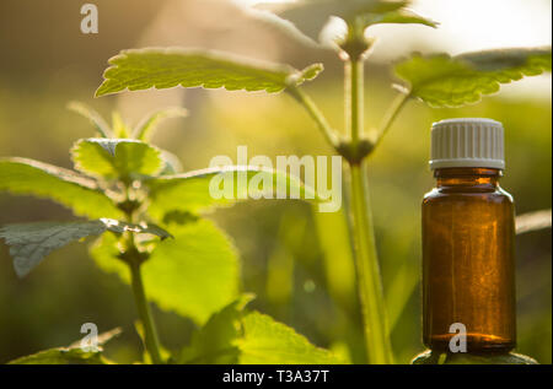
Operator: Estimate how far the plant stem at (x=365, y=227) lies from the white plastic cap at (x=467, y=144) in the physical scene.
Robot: 0.040 m.
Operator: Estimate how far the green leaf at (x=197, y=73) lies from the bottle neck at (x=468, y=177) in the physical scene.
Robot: 0.085 m.
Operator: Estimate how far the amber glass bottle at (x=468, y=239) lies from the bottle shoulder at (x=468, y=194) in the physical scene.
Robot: 0.013 m.
